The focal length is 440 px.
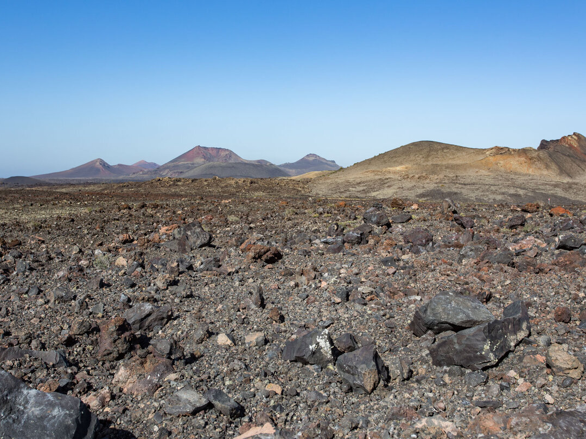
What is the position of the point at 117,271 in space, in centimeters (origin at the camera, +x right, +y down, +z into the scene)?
(-309, 92, 766)

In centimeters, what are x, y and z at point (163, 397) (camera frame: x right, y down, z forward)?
(-116, 160, 391)

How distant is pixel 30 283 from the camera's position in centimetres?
701

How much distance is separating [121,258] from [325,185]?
2784 centimetres

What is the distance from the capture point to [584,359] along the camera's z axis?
168 inches

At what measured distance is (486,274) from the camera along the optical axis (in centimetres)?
661

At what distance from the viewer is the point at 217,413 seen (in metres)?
3.70

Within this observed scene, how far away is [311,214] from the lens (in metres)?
13.4

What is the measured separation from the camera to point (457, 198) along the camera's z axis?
26.6m

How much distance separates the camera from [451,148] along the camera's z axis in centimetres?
4372

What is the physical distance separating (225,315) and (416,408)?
2.82 meters

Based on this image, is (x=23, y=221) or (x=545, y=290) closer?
(x=545, y=290)

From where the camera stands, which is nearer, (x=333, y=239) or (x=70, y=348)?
(x=70, y=348)

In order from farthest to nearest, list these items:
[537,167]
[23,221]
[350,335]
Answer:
1. [537,167]
2. [23,221]
3. [350,335]

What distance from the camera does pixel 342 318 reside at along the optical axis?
18.0ft

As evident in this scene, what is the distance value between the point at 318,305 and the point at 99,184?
42467mm

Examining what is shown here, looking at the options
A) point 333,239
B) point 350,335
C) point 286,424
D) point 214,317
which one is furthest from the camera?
point 333,239

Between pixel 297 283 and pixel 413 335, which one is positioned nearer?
pixel 413 335

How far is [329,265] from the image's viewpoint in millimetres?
7659

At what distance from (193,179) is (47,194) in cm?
1209

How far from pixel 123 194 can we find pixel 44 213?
12.1 m

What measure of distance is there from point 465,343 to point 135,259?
625cm

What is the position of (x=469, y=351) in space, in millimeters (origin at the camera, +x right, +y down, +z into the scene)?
(1716, 1288, 4253)
